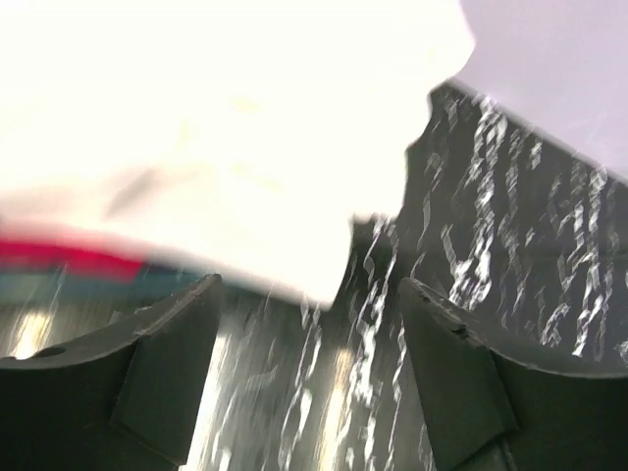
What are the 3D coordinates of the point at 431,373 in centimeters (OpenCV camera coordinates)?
(3.5, 4.0, 11.5)

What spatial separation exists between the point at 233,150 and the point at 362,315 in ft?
0.633

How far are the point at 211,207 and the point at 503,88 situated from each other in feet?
1.144

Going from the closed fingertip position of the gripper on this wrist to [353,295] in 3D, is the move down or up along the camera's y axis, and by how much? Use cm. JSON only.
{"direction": "down", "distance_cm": 3.0}

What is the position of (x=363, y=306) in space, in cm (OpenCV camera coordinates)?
(4.2, 5.9, 33.7)

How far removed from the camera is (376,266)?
1.134 feet

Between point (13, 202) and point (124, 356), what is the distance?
137 mm

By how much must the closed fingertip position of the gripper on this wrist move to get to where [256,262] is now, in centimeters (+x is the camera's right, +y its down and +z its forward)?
(-2.8, -0.8, 4.3)

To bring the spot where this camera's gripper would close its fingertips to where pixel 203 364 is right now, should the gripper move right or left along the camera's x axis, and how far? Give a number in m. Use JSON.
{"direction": "left", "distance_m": 0.036}

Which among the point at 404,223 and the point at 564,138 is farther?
the point at 564,138

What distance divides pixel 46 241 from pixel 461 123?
15.09 inches

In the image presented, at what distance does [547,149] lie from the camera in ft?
1.538

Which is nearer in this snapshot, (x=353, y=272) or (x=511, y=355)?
(x=511, y=355)

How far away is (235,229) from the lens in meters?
0.194

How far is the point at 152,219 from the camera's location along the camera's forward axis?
180 mm

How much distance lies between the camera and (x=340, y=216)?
0.221m

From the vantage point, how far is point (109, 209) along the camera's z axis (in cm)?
17.4

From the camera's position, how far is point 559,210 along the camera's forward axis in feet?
1.550

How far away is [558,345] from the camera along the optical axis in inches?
17.99

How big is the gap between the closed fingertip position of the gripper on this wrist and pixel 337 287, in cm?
6.2

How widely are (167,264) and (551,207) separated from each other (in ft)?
1.506

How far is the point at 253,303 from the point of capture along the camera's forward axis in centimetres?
29.3

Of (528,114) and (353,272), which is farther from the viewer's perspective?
(528,114)

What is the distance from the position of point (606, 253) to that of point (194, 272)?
55.8cm

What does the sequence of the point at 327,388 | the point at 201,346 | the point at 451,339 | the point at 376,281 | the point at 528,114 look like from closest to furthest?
the point at 451,339
the point at 201,346
the point at 327,388
the point at 376,281
the point at 528,114

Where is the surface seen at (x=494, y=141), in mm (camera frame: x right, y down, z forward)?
(200, -109, 425)

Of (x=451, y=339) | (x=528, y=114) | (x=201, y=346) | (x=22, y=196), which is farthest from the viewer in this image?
(x=528, y=114)
